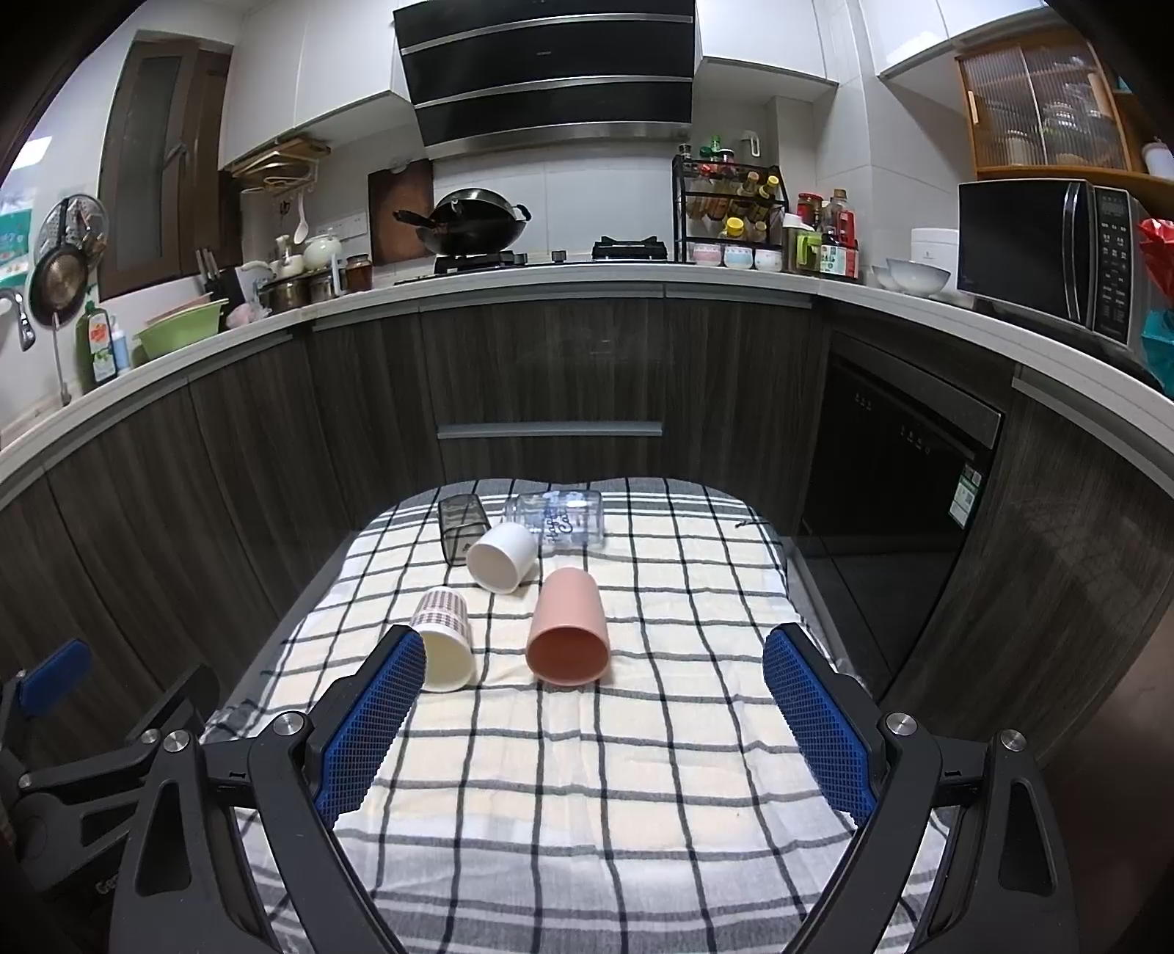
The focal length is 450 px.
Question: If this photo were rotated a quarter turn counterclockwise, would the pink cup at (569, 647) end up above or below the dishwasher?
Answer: Below

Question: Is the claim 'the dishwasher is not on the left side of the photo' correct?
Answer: Yes

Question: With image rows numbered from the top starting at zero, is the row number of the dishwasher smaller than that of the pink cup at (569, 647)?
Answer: Yes

